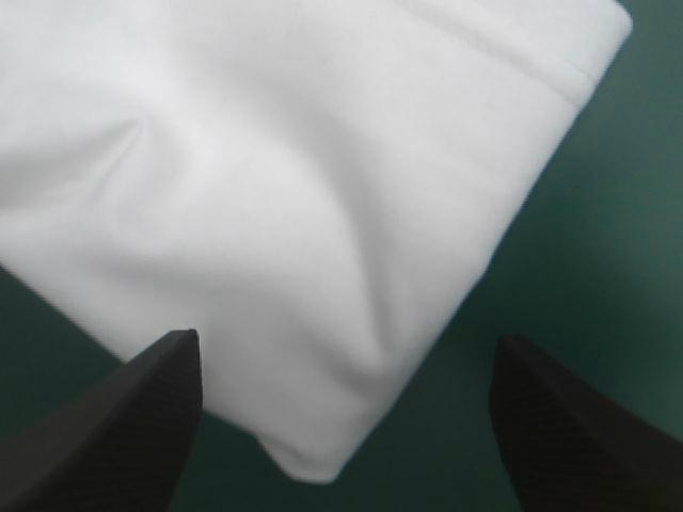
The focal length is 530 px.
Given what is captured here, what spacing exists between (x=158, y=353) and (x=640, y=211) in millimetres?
115

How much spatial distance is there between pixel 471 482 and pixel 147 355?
101 mm

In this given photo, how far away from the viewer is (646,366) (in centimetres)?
13.2

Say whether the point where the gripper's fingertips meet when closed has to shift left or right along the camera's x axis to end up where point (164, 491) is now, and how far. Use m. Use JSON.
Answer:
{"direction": "left", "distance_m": 0.035}

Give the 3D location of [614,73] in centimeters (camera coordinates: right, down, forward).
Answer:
(6.6, -3.8, 12.8)

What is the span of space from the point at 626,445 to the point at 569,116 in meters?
0.080

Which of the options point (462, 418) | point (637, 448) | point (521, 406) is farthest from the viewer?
point (462, 418)

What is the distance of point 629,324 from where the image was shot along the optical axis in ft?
0.435

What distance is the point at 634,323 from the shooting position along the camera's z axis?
132 millimetres

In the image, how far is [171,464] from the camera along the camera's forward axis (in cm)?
10.6

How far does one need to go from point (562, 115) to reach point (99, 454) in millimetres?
119

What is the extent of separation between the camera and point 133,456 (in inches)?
3.48

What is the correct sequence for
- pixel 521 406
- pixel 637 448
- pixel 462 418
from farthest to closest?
pixel 462 418
pixel 521 406
pixel 637 448

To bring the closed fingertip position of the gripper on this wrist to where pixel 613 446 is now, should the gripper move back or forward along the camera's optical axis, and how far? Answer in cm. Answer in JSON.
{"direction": "back", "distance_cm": 4.6}

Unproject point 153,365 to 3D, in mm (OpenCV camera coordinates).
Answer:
(-35, 25, 99)

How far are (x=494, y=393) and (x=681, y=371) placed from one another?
49 millimetres

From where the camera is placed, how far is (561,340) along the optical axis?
0.454 ft

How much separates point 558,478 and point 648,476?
2.4 centimetres

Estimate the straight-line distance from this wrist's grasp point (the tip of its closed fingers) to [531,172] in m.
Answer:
0.067

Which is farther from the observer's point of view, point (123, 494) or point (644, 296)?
point (644, 296)

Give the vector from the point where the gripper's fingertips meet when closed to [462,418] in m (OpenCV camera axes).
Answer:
(0.033, 0.021, 0.027)

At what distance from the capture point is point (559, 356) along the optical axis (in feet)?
0.457

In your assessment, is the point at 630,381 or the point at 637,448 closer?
the point at 637,448

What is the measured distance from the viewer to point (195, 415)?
11.9 centimetres

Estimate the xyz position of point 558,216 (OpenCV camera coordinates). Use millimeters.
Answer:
(56, -4, 135)

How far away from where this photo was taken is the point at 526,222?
138mm

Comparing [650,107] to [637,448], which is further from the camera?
[650,107]
